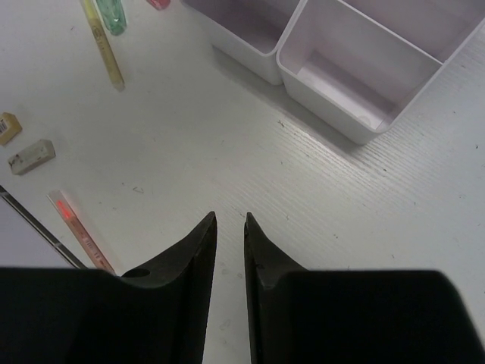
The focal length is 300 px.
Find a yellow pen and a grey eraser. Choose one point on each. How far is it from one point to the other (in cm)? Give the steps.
Yellow pen: at (89, 10), depth ≈ 32.1 cm
Grey eraser: at (41, 152), depth ≈ 32.9 cm
Difference in the image plane ≈ 16.4 cm
Depth difference = 32.9 - 32.1 = 0.8 cm
Total distance = sqrt(difference in the image plane^2 + depth difference^2) = sqrt(16.4^2 + 0.8^2) = 16.4 cm
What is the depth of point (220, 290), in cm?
29.3
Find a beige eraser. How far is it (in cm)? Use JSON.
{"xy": [10, 127], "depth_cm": 33.8}
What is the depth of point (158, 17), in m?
0.310
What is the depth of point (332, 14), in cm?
19.8
